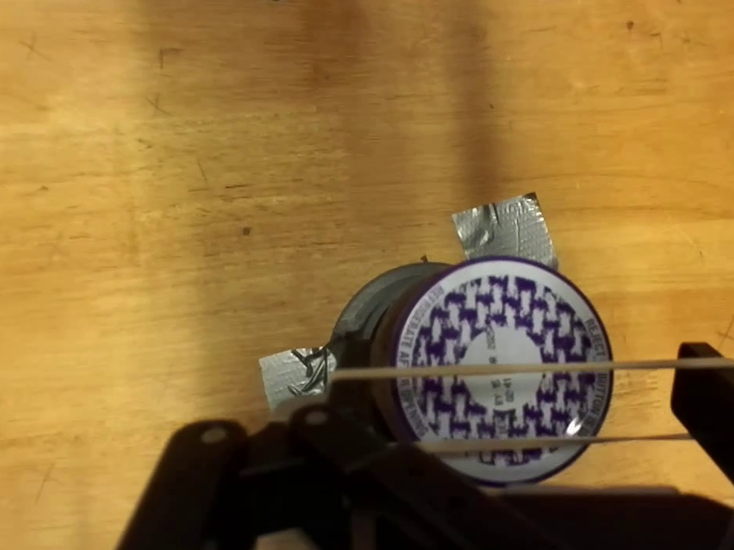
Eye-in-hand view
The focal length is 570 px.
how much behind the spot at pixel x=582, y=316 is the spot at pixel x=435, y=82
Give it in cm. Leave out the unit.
15.3
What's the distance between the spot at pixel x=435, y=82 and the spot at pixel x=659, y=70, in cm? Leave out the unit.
13.4
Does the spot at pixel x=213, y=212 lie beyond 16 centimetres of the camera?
yes
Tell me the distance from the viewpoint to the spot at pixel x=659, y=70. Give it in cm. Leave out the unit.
32.2
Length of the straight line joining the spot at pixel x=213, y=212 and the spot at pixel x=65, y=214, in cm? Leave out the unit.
7.0
